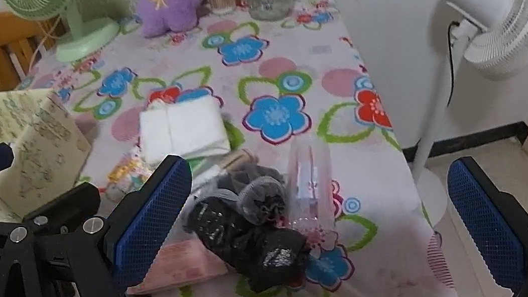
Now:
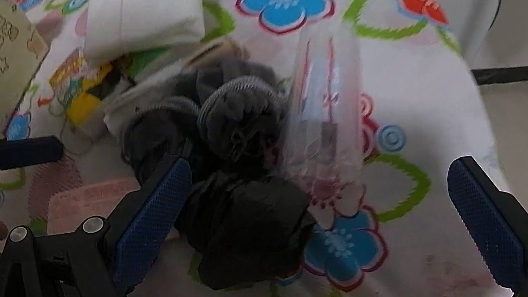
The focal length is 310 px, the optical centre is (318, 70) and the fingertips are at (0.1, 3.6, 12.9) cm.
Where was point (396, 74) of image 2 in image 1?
[354, 166]
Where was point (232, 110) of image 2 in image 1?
[258, 195]
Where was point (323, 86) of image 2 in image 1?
[308, 178]
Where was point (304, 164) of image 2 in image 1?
[301, 223]
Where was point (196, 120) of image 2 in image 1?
[236, 203]
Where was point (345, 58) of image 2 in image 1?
[320, 160]
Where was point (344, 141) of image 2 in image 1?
[323, 209]
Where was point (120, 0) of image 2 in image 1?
[167, 124]
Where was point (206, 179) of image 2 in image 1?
[247, 233]
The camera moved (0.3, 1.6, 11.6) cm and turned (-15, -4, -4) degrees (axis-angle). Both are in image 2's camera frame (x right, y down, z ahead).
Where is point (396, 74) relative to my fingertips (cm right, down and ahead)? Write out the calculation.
In image 1: (354, 166)
Lens distortion: small
Corrected for the turn = (354, 166) rotated by (15, 4, 4) degrees = (370, 85)
Disparity in x = 370 - 396 = -26 px
Pixels from centre = 370 - 318 = 52 px
Depth = (focal length * move right - pixels from centre * move ahead) / disparity = (310 * 0.3 - 52 * 11.6) / (-26) = (93 - 603.2) / (-26) = -510.2 / (-26) = 19.6 cm
Right of the camera = (x - centre x) * depth / focal length = (396 - 318) * 19.6 / 310 = 4.9 cm
Down from the camera = (y - centre y) * depth / focal length = (74 - 70) * 19.6 / 310 = 0.3 cm
From the fingertips = (right, down, depth) - fingertips = (4.9, 0.3, 19.6) - (0.1, 3.6, 12.9) = (4.8, -3.3, 6.7) cm
Between the fingers? no
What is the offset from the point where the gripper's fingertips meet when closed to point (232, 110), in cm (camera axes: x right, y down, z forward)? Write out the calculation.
In image 1: (258, 195)
Lens distortion: too large to triangulate
Depth: about 13.3 cm
Right of the camera = (x - centre x) * depth / focal length = (232 - 318) * 13.3 / 310 = -3.7 cm
Down from the camera = (y - centre y) * depth / focal length = (110 - 70) * 13.3 / 310 = 1.7 cm
From the fingertips = (right, down, depth) - fingertips = (-3.7, 1.7, 13.3) - (0.1, 3.6, 12.9) = (-3.8, -1.9, 0.4) cm
Between the fingers? maybe
